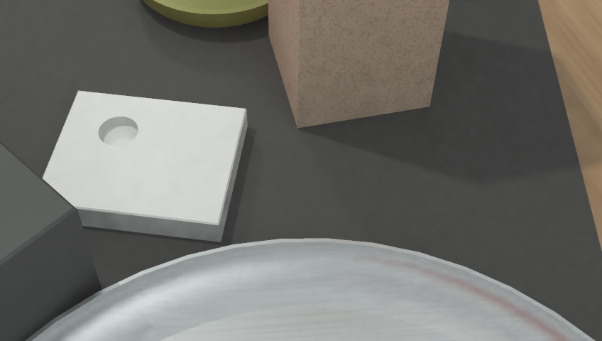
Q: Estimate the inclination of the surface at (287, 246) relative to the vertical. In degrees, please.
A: 12°.
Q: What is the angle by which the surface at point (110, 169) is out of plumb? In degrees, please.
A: 90°.
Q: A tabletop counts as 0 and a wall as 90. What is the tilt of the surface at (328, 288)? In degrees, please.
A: 27°.
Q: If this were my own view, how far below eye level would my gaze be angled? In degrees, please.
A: 51°.
